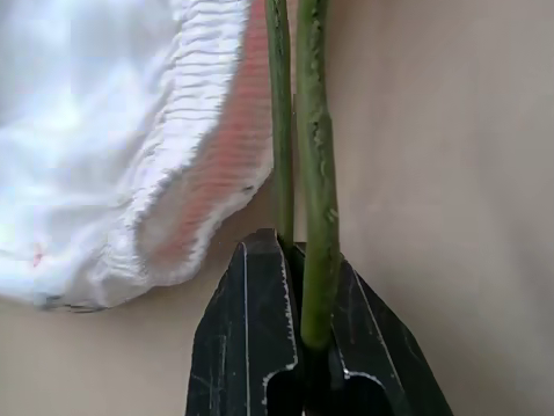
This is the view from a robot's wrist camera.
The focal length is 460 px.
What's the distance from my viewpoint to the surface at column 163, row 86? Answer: 4.9 inches
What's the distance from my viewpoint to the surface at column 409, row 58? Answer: 4.5 inches
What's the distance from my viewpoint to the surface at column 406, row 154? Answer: 4.3 inches
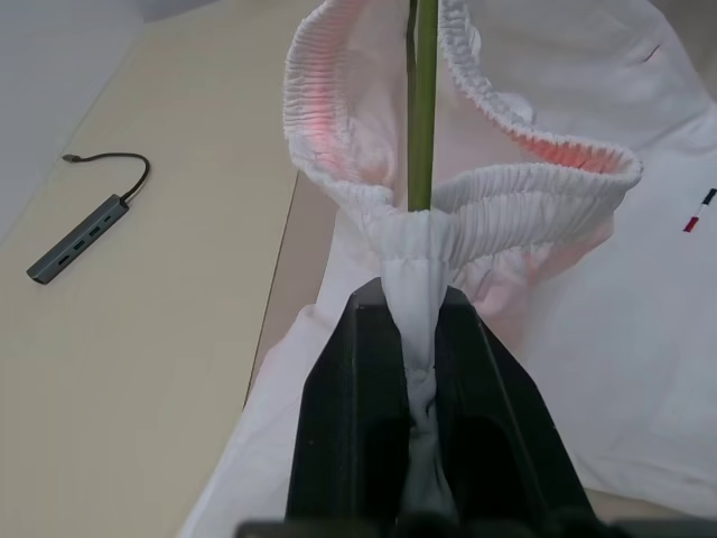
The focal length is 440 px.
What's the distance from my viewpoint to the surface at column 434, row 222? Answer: 2.8 inches
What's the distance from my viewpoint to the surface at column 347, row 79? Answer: 5.1 inches
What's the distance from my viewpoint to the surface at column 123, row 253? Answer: 16.4 inches
